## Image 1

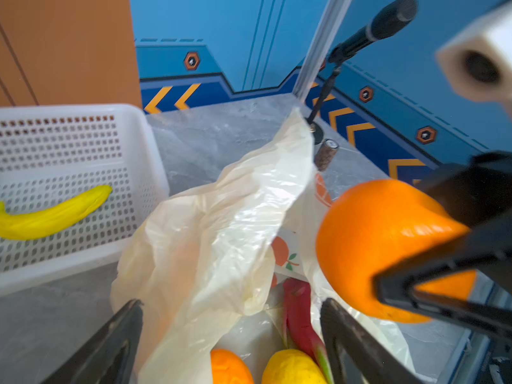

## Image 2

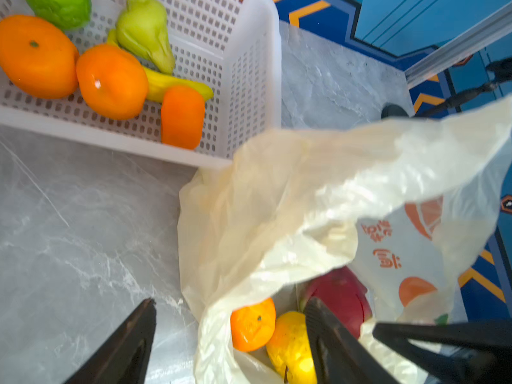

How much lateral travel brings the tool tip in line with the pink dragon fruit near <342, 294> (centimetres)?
15.2 cm to the right
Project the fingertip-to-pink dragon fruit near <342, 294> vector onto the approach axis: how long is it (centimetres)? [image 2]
14.2 cm
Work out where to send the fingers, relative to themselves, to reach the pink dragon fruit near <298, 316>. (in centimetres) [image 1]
8.4 cm to the right, then 17.7 cm down, then 11.7 cm forward
